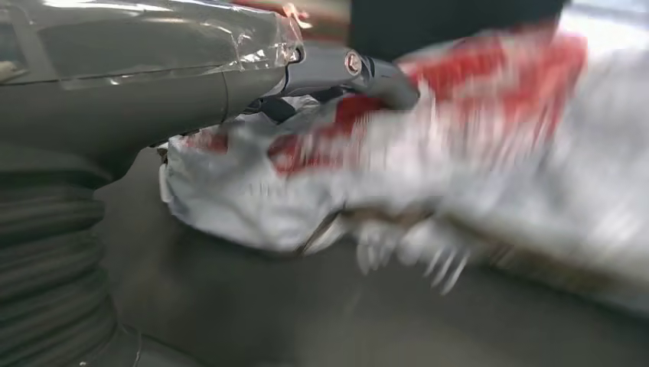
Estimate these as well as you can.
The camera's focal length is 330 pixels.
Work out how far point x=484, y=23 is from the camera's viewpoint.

24.5 cm

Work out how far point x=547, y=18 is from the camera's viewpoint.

23.1 cm

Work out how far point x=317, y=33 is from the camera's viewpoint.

36.2 cm

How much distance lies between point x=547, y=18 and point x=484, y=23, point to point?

4.1 cm

